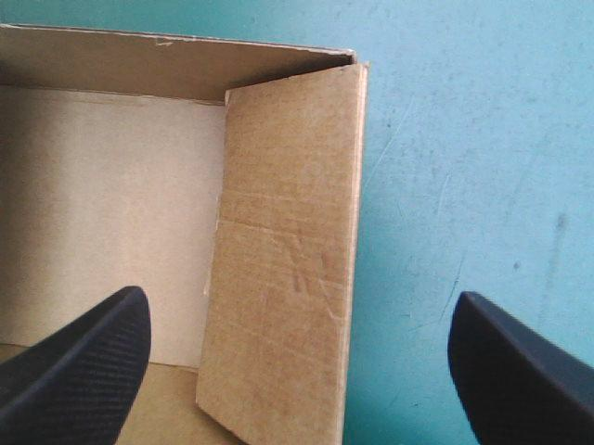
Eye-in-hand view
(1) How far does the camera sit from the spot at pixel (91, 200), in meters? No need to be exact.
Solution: I'd estimate 0.31 meters.
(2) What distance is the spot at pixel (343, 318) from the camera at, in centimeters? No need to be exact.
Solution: The depth is 17 centimeters.
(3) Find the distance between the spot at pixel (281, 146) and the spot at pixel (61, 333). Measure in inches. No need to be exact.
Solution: roughly 5 inches
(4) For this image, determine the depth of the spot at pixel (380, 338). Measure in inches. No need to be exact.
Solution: Looks like 11 inches.
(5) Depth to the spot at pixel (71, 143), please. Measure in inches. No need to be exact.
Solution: Roughly 12 inches from the viewpoint.
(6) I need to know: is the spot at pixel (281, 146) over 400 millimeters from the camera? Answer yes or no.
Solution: no
